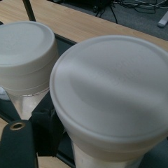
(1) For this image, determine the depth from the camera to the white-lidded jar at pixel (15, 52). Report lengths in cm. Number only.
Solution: 10.9
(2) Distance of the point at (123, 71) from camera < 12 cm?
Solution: yes
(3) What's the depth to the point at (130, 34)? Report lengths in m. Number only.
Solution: 0.373
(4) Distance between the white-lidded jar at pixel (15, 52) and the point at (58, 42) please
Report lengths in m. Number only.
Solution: 0.235
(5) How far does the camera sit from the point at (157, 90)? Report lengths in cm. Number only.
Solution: 6.0
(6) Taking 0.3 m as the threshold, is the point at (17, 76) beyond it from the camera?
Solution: no
